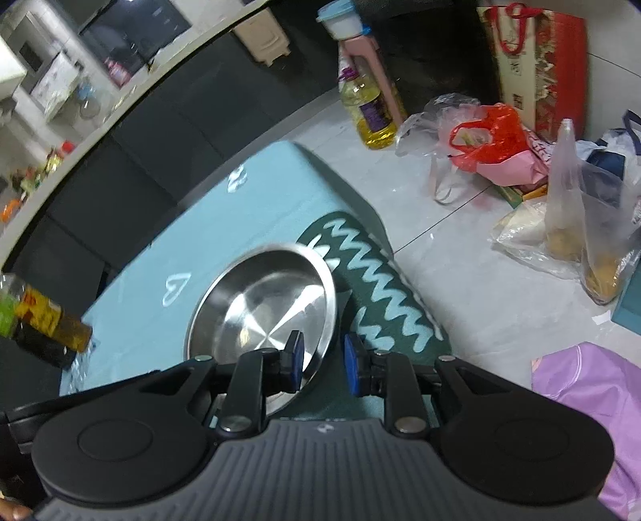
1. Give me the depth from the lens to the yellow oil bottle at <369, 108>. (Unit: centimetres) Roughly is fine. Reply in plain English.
Its depth is about 100 centimeters.
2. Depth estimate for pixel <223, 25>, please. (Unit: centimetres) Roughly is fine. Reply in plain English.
Depth: 103 centimeters.
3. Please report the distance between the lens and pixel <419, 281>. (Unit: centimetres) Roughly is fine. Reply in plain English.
Around 76 centimeters.
